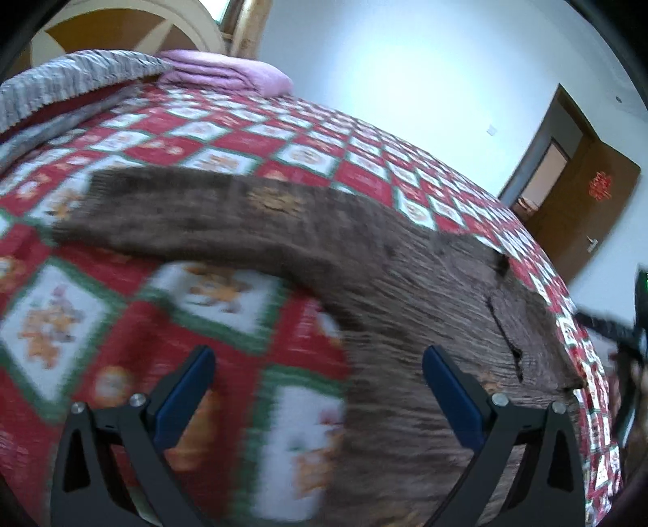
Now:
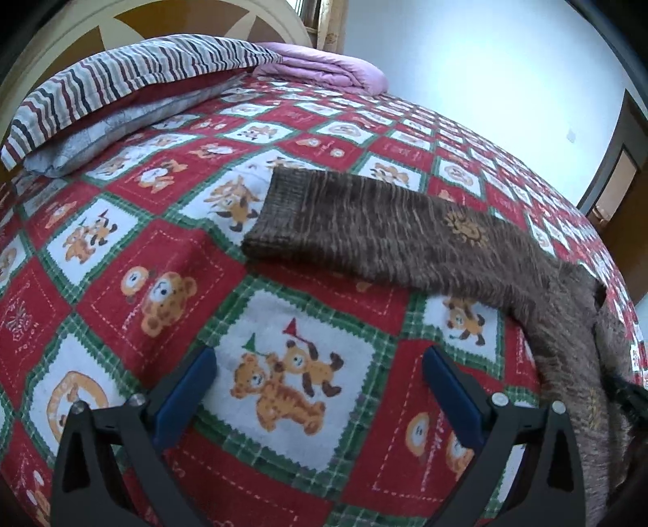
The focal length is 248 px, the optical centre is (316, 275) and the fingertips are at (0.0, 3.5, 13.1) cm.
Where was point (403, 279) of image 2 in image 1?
[156, 248]
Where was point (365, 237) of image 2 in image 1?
[140, 217]
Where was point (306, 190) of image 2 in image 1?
[110, 185]
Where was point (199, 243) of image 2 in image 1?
[28, 235]
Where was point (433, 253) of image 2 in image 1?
[202, 223]
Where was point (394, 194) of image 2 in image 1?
[191, 177]
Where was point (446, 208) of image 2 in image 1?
[260, 185]
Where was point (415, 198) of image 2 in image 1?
[216, 178]
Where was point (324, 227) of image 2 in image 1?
[111, 214]
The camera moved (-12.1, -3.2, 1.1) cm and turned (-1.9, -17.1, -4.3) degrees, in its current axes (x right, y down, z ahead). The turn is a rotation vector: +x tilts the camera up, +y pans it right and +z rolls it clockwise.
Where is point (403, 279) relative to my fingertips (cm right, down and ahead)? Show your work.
In image 1: (156, 248)
Lens distortion: too large to triangulate
Depth ~ 15.3 cm
Right of the camera ~ 5.6 cm
Down from the camera ~ 0.2 cm
Offset = (right, down, depth) - fingertips = (5.6, 0.2, 15.3) - (0.0, 3.5, 13.1) = (5.6, -3.3, 2.2) cm
Between the fingers? no
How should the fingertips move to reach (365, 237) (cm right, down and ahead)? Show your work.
In image 1: (140, 217)
Lens distortion: too large to triangulate
Depth ~ 16.8 cm
Right of the camera = (x - centre x) * depth / focal length = (365 - 316) * 16.8 / 248 = 3.3 cm
Down from the camera = (y - centre y) * depth / focal length = (237 - 275) * 16.8 / 248 = -2.6 cm
Offset = (right, down, depth) - fingertips = (3.3, -2.6, 16.8) - (0.0, 3.5, 13.1) = (3.3, -6.1, 3.7) cm
Between the fingers? no
